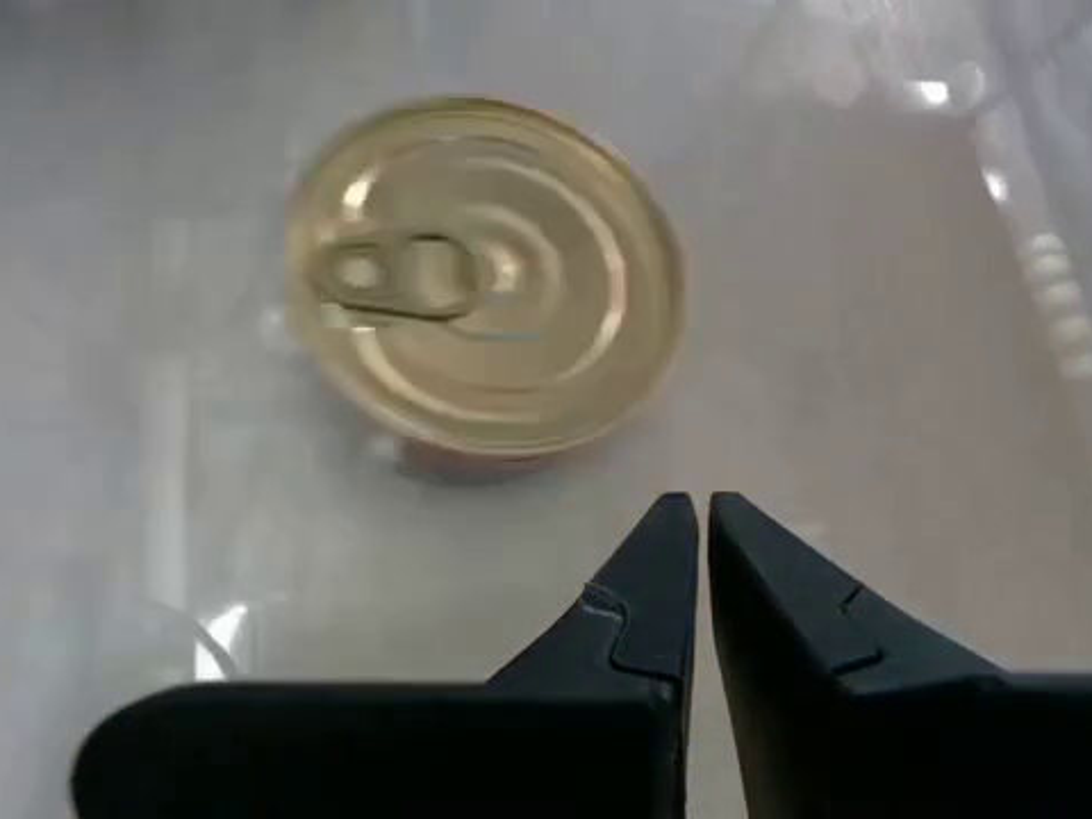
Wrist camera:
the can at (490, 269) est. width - 79 millimetres.
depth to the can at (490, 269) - 152 millimetres.
